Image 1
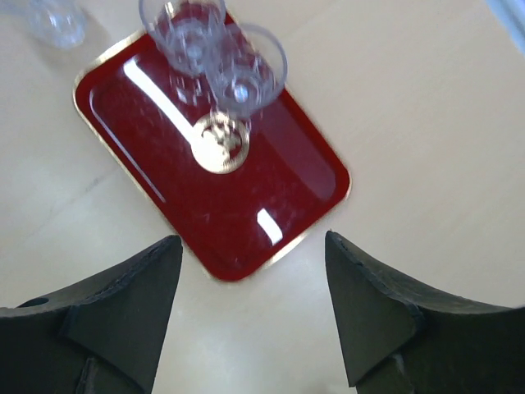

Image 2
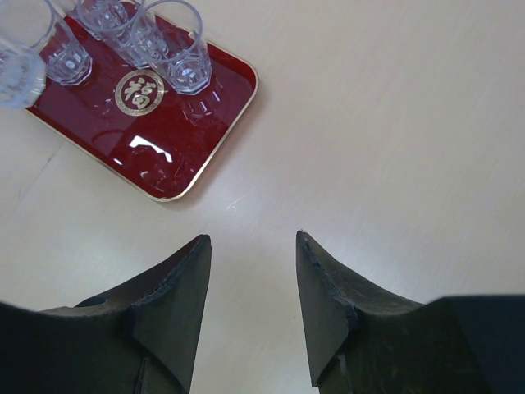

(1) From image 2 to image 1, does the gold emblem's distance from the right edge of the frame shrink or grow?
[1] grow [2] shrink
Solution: 2
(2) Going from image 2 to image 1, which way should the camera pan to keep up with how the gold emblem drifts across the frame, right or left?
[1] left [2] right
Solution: 2
